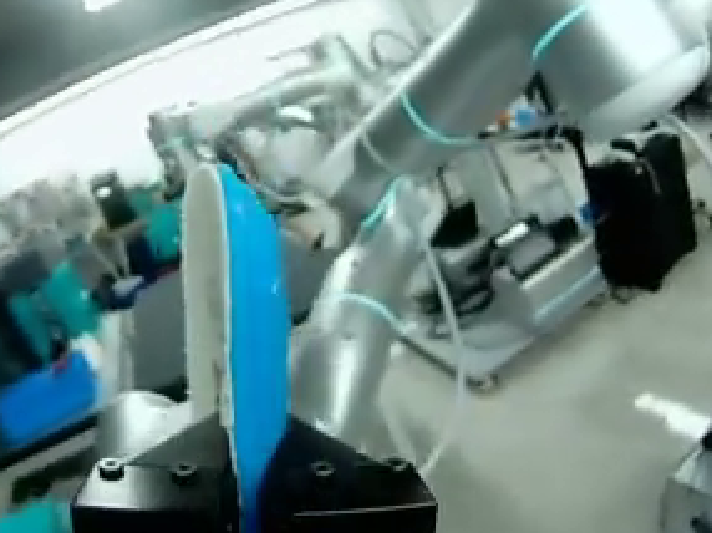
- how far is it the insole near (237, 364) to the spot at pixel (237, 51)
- 5.5 m
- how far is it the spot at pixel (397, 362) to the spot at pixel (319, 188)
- 1.9 m
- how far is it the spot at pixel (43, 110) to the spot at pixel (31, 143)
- 0.4 m
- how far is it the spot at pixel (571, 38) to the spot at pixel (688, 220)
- 2.2 m
